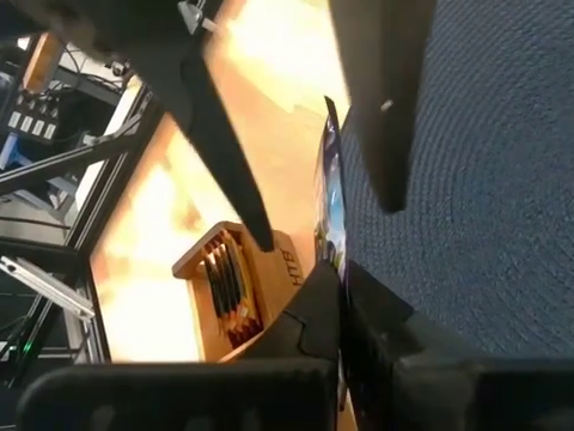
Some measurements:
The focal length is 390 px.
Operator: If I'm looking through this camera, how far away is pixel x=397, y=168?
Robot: 0.102 metres
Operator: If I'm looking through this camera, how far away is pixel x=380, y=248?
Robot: 0.251 metres
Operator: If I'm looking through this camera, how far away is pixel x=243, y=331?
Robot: 0.234 metres
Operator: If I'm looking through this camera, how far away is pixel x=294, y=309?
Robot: 0.074 metres
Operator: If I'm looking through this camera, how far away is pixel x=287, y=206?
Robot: 0.326 metres
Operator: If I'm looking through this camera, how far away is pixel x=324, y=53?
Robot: 0.339 metres
